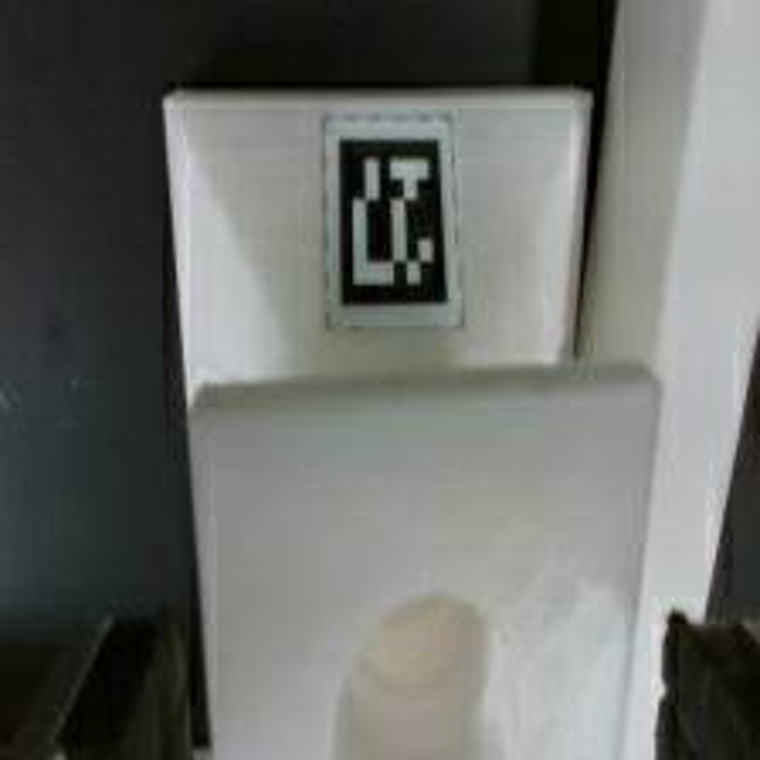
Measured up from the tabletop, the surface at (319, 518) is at 2.2 inches.
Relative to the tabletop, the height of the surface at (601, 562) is 2.2 inches.
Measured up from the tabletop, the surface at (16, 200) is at 0.0 inches.
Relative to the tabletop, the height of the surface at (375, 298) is 0.7 inches.
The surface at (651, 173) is 0.8 inches above the tabletop.
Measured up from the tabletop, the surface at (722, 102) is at 1.2 inches.
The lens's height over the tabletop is 4.7 inches.
